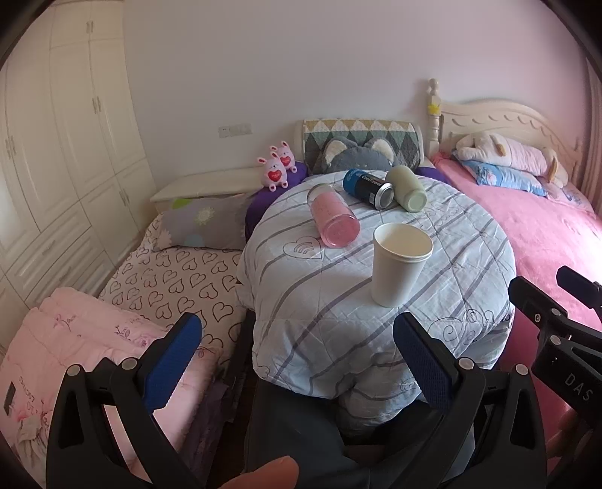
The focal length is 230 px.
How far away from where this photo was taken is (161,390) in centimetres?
6.5

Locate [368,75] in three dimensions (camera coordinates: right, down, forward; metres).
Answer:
(0.426, -1.020, 1.043)

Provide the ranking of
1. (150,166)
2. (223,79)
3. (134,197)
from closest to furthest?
(223,79)
(134,197)
(150,166)

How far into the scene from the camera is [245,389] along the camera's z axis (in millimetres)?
821

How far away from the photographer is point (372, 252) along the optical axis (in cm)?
37.1

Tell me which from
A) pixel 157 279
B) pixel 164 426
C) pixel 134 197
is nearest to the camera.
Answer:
pixel 164 426

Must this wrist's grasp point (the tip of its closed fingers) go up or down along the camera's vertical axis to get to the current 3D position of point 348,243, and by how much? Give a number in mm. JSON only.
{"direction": "up", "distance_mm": 42}

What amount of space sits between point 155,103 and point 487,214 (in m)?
2.12

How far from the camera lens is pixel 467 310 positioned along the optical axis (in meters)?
0.25

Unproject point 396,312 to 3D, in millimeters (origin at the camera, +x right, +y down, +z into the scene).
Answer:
(131, 84, 273)

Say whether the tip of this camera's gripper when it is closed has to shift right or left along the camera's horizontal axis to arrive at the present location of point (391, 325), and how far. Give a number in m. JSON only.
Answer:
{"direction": "right", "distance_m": 0.121}

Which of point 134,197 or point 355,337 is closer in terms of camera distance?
point 355,337

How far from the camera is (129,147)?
1.44 m

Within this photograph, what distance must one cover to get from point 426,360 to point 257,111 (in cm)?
159.5

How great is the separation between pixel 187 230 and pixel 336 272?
1.07 meters

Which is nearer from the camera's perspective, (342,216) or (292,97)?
(342,216)

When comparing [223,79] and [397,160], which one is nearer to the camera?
[397,160]

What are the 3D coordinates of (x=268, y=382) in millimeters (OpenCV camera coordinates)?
(-54, 260, 391)

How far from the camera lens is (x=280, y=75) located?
114.5 cm

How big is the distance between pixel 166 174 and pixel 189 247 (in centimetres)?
101.1

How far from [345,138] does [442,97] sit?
0.74 m

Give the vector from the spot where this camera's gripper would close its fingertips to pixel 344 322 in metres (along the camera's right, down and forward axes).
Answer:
(0.063, 0.061, 0.152)

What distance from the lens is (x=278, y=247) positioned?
1.322 ft

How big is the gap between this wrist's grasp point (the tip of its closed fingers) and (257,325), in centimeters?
28.9

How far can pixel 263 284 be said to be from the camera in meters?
0.38

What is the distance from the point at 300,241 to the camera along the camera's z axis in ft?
1.35

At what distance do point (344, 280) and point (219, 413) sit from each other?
0.63 metres
